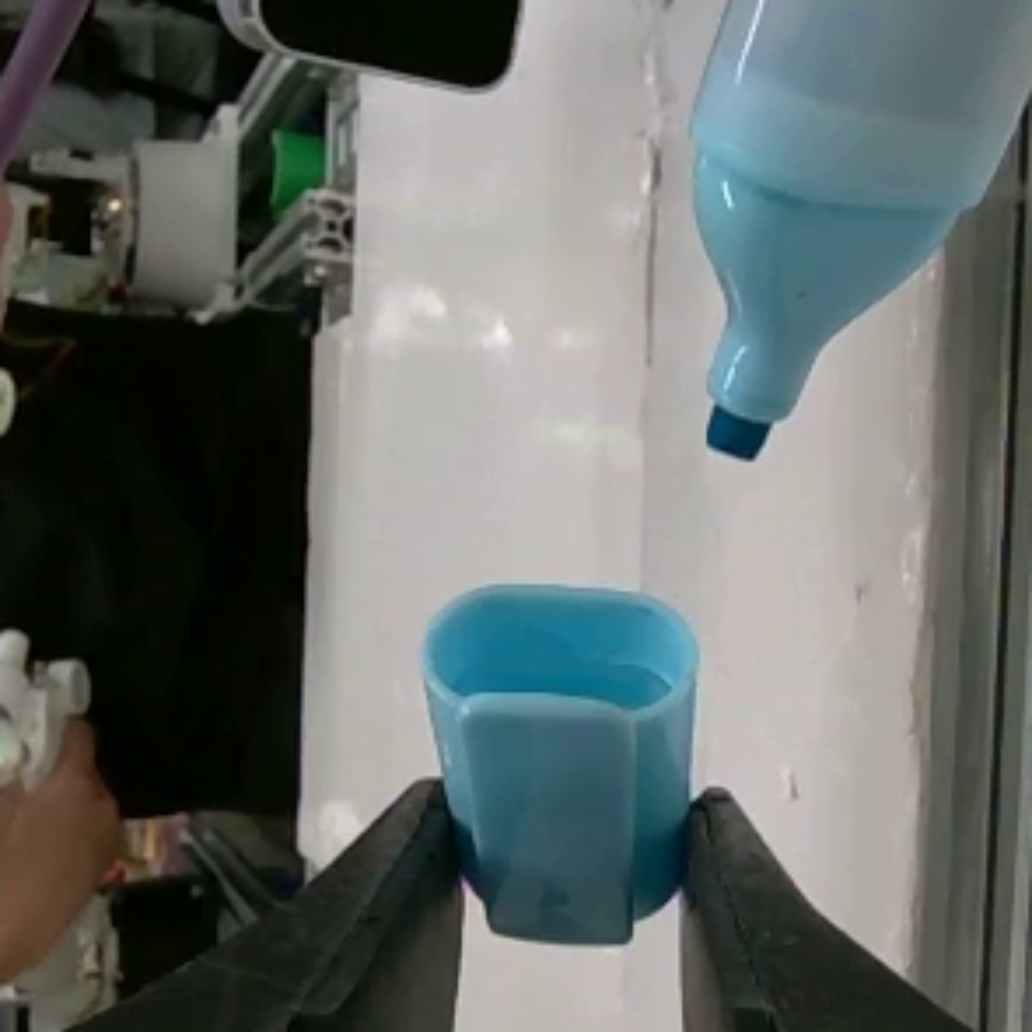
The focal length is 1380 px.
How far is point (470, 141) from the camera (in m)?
0.585
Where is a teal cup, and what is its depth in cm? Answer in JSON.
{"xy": [561, 687], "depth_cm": 12.0}
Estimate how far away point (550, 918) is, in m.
0.133
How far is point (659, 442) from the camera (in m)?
0.416
